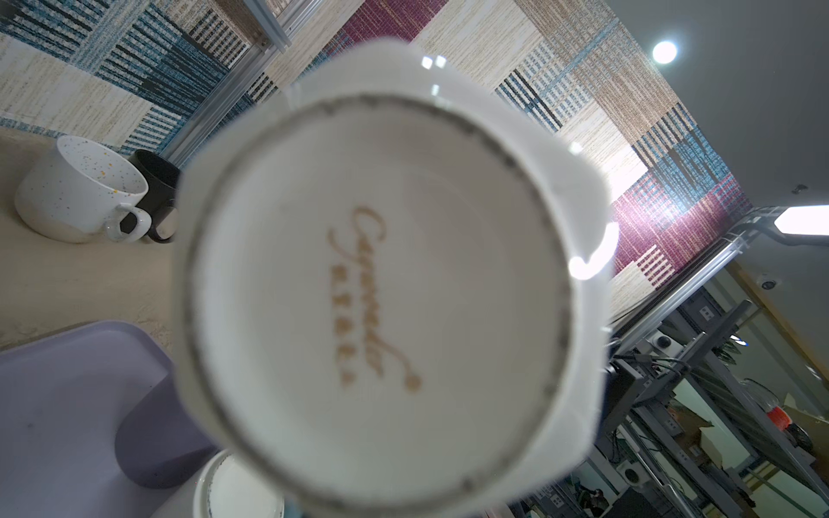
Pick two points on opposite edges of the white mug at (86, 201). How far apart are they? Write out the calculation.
Physical span ≈ 12.3 cm
Opposite edges: (67, 241), (111, 149)
Span in pixels = √((111 − 67)² + (241 − 149)²) = 102 px
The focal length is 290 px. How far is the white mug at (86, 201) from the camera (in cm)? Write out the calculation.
Depth = focal length × physical span ÷ span in pixels = 290 × 12.3 ÷ 102 = 35.0 cm
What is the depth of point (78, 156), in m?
0.368
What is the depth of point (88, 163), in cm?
38.2
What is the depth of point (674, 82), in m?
0.634
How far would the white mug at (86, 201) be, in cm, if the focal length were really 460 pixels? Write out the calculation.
Depth = focal length × physical span ÷ span in pixels = 460 × 12.3 ÷ 102 = 55.5 cm
